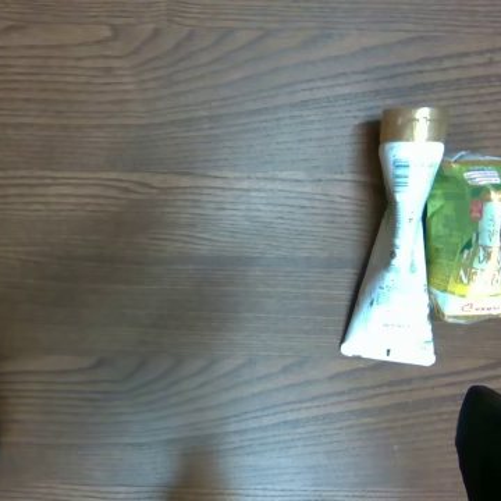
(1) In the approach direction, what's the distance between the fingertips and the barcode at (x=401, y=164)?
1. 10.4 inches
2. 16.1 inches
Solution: 1.
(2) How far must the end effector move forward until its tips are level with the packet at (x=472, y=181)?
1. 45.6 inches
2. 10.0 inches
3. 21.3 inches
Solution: 2.
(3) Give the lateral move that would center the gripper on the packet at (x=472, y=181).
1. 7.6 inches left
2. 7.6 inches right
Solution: 2.
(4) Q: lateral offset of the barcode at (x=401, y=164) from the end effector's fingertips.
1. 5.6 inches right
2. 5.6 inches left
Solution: 1.
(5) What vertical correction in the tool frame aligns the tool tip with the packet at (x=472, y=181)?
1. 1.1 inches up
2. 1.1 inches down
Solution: 2.
